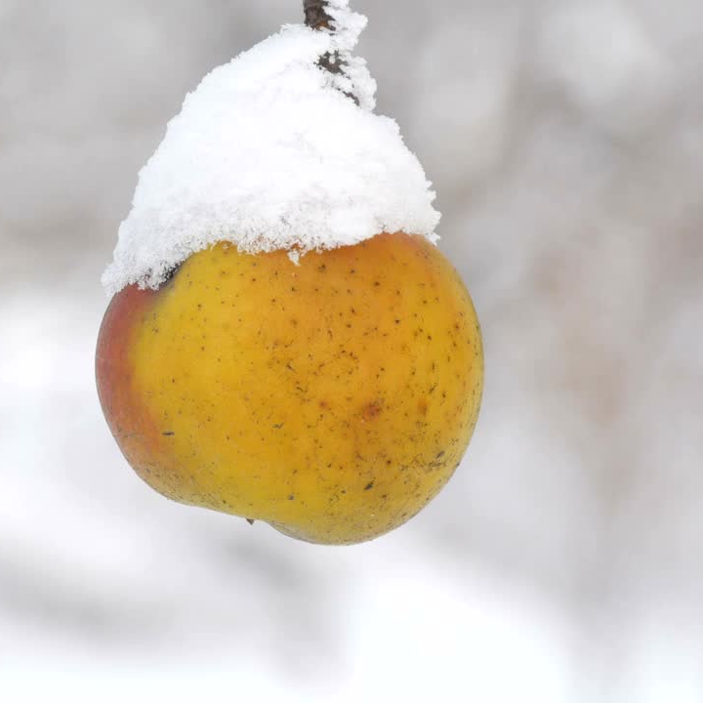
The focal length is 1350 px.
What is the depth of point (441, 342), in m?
0.252
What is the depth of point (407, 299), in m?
0.250
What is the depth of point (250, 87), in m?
0.264
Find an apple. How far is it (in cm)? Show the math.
Pixel: (299, 383)
Edge pixels: (100, 387), (478, 379)
Size in pixels = √((478 − 100)² + (387 − 379)²) = 378 px
True size ≈ 7.0 cm
Depth = focal length × true size / size in pixels = 1350 × 7.0 / 378 = 25.0 cm
